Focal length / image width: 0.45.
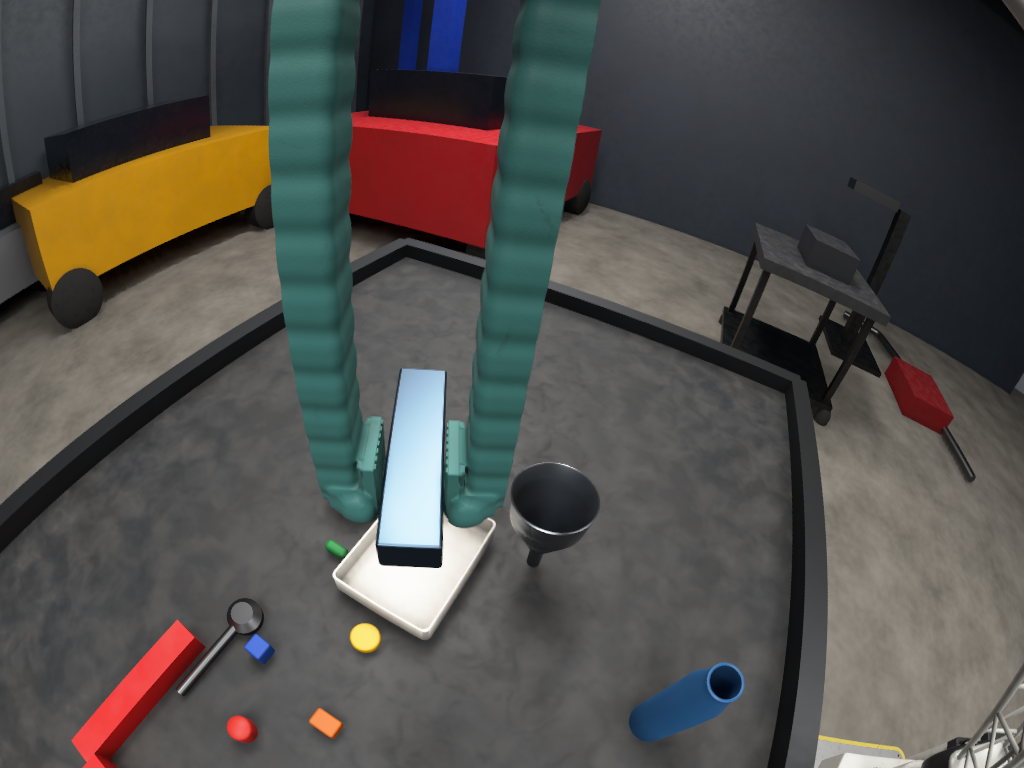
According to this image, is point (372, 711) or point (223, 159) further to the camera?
point (223, 159)

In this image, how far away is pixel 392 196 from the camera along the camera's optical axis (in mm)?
2806

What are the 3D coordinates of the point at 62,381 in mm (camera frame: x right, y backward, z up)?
(-2445, -1625, 14)

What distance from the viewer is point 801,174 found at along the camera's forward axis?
12.073ft

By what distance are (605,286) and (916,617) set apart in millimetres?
2775

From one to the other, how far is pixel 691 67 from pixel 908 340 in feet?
12.179

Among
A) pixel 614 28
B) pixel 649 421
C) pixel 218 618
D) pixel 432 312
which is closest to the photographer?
pixel 218 618

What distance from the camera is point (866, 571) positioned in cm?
144.6

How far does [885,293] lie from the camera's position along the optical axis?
3811 mm

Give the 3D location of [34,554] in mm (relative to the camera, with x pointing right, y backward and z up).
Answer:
(-642, -338, -229)

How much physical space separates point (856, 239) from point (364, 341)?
5103 millimetres

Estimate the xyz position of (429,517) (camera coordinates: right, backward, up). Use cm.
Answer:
(-4.1, -22.0, -6.7)

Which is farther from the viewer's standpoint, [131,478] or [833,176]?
[833,176]

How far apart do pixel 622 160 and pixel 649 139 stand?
39.3 centimetres

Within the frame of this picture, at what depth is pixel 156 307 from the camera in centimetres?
225.3

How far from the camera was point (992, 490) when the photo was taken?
6.286ft

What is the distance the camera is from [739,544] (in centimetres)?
55.2

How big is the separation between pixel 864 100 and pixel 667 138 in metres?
2.215

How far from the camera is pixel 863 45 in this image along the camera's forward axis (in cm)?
260.9

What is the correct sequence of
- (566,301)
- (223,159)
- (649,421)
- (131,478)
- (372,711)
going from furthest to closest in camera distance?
(223,159) → (566,301) → (649,421) → (131,478) → (372,711)

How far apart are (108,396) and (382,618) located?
221.6cm

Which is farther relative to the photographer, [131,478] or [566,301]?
[566,301]

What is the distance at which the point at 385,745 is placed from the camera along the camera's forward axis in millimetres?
319
